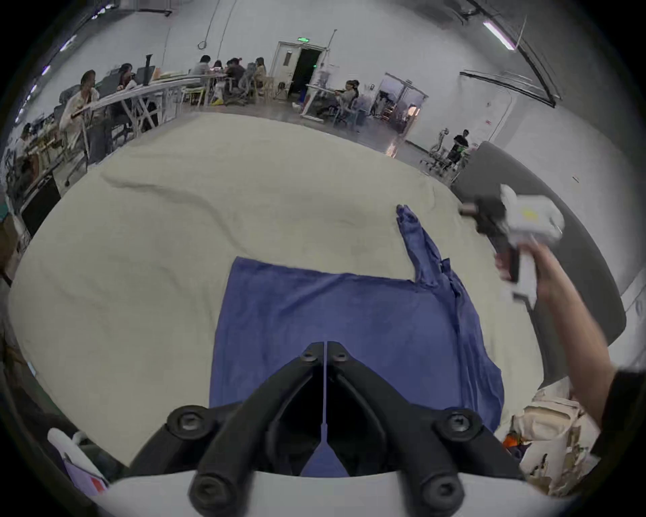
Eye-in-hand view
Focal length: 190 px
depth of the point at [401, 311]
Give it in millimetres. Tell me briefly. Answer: About 344 mm.
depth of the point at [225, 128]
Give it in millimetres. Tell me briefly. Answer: About 695 mm.
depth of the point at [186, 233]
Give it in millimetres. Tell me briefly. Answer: About 303 mm.
